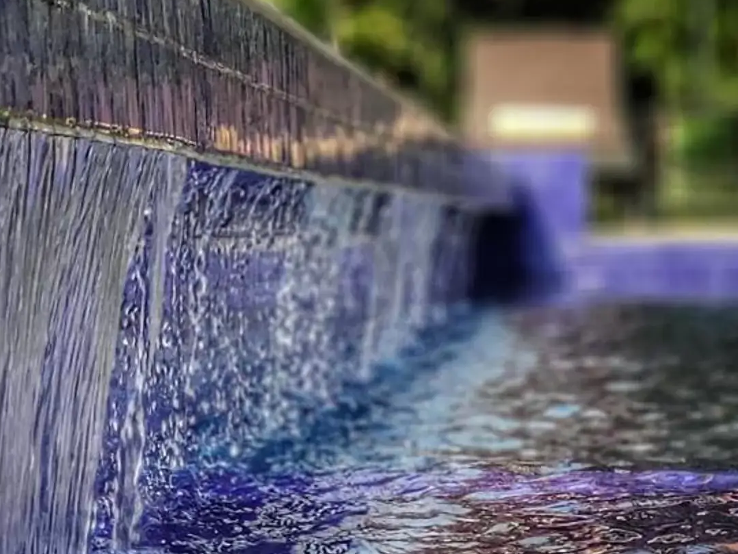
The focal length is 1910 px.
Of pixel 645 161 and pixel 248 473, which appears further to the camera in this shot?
pixel 645 161

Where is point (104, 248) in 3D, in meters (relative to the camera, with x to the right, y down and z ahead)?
(-0.34, -0.04, 2.47)

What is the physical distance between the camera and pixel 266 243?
380 centimetres

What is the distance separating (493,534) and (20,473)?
693 mm

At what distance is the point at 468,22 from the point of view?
12.8m

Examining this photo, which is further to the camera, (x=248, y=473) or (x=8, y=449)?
(x=248, y=473)

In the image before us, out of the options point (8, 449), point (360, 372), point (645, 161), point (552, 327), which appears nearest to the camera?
point (8, 449)

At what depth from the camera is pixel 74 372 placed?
94.4 inches

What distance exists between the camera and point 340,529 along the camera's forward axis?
2602 mm

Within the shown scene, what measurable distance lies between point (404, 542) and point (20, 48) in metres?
0.90

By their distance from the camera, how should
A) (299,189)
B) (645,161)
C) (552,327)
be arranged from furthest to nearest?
(645,161), (552,327), (299,189)

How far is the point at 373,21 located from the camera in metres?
12.2

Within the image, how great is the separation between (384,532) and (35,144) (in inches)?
31.9

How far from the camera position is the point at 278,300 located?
3.98 metres

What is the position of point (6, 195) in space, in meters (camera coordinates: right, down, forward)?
(-0.38, -0.09, 2.02)

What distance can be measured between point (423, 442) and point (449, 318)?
4.05m

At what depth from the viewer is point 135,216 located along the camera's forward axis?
8.59 feet

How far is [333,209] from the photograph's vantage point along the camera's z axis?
454cm

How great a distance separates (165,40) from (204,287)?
2.56 ft

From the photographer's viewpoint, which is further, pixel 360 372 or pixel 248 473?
pixel 360 372

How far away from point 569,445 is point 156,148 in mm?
1239

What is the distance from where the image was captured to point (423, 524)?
263 centimetres

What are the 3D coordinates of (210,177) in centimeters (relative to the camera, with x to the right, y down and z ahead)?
(-27, -17, 320)
